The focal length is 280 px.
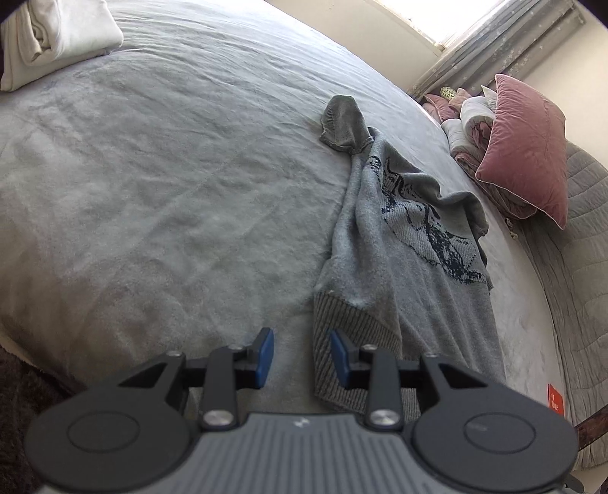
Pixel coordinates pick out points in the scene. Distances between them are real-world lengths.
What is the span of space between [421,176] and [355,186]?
0.184 meters

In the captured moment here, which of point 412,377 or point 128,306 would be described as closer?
point 412,377

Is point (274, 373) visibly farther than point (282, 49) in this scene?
No

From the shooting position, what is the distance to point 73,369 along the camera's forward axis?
9.9 cm

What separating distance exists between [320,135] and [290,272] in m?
0.244

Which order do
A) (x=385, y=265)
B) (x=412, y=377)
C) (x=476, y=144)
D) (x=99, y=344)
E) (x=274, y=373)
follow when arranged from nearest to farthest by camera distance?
(x=412, y=377)
(x=99, y=344)
(x=274, y=373)
(x=385, y=265)
(x=476, y=144)

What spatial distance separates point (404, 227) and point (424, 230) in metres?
0.058

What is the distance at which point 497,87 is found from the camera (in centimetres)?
85.4

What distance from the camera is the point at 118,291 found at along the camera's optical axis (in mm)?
128

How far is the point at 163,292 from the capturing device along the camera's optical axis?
0.143m

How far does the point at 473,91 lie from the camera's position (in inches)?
70.43

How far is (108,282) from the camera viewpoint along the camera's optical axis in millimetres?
126

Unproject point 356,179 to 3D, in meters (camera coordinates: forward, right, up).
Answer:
(0.322, 0.065, 0.105)

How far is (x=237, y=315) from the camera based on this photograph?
0.163m

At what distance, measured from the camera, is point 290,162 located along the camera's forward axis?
27.9 centimetres

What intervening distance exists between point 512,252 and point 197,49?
3.253 ft

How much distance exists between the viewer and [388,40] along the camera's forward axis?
177.9cm

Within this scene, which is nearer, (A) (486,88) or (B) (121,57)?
(B) (121,57)

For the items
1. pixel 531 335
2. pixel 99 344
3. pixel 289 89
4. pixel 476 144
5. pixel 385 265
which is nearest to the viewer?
pixel 99 344

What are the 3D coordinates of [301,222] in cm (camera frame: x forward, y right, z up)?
(24.2, -0.1, 3.9)

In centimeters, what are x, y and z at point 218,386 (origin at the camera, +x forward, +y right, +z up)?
(7.5, -2.4, -3.4)

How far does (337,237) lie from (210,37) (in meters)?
0.474

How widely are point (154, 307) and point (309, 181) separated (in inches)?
7.86
